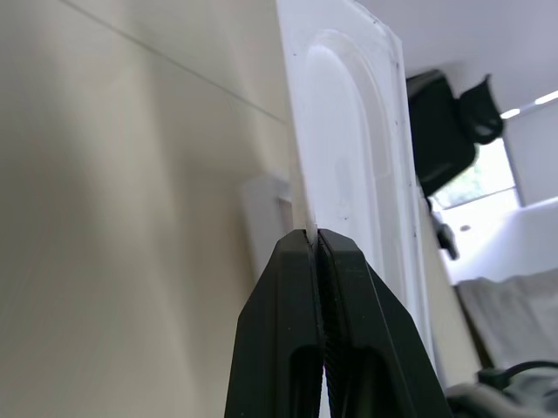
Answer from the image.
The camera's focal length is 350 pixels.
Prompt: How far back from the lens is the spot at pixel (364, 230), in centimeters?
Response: 16.1 centimeters.

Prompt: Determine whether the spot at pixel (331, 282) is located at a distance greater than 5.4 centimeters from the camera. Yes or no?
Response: Yes.

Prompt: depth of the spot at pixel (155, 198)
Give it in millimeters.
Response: 176 millimeters.

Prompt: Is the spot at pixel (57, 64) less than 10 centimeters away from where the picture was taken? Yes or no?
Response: No.

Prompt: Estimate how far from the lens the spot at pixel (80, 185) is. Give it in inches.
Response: 5.8 inches.

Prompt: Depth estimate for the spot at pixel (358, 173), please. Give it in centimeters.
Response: 16.2 centimeters.

